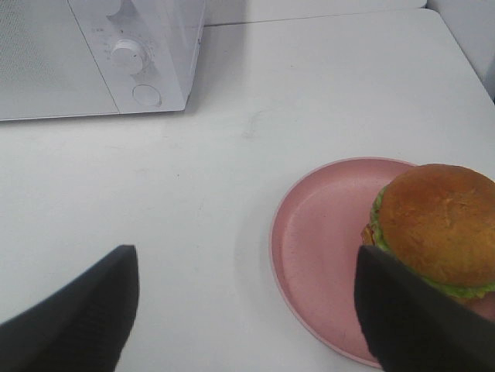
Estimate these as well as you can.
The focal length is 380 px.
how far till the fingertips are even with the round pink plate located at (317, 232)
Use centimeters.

The forward distance from the fingertips along the gripper's pointing direction to the round pink plate located at (317, 232) is 24.3 cm.

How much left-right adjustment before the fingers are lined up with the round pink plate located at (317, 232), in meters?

For the fingers to line up with the round pink plate located at (317, 232), the hand should shift 0.077 m right.

